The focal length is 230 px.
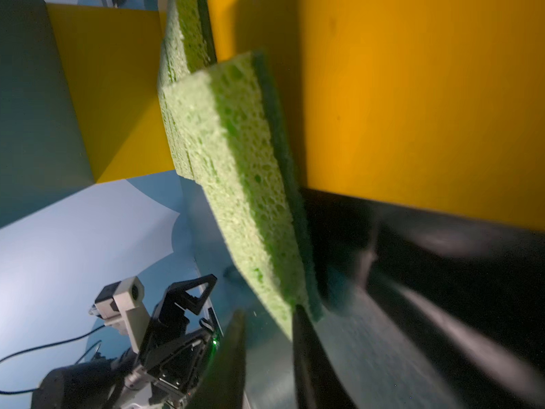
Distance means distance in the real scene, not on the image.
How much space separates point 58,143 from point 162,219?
0.548 metres

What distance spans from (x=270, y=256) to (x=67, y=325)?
91.2 centimetres

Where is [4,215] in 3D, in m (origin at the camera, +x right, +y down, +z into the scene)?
(-0.136, 0.005, 0.112)

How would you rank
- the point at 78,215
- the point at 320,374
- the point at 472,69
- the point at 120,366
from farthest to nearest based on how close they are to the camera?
1. the point at 78,215
2. the point at 120,366
3. the point at 320,374
4. the point at 472,69

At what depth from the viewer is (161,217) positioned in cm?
71.3

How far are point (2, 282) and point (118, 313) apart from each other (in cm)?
56.4

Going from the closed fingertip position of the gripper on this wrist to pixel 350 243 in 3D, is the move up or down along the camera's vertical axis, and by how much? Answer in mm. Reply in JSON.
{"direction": "up", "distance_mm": 30}

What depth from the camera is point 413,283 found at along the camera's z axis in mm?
74

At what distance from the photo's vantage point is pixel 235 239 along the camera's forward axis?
105mm

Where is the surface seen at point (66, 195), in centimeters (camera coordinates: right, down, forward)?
(-18.0, -0.8, 19.2)

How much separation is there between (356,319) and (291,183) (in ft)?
0.202

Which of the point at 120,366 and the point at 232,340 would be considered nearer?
the point at 232,340

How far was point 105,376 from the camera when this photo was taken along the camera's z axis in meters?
0.313

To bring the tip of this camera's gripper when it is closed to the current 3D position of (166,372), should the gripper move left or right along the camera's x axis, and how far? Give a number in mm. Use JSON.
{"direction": "left", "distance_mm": 123}

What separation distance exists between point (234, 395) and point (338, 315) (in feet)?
0.193

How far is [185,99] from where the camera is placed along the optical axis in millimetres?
80

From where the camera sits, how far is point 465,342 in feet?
0.213

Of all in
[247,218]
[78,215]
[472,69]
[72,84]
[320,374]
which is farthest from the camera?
[78,215]

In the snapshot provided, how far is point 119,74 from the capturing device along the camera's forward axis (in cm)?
27.6

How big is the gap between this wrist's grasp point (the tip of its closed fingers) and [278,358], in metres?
0.141

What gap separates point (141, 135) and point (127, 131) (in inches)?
0.66

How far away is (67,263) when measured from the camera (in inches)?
24.78

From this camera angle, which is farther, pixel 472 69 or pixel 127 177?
pixel 127 177

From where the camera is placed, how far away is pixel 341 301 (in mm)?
108

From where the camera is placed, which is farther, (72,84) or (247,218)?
(72,84)

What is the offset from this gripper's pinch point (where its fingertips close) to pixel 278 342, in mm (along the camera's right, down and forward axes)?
(9, 64, 104)

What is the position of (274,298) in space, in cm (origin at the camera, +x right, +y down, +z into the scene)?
(0.1, 3.7, 10.1)
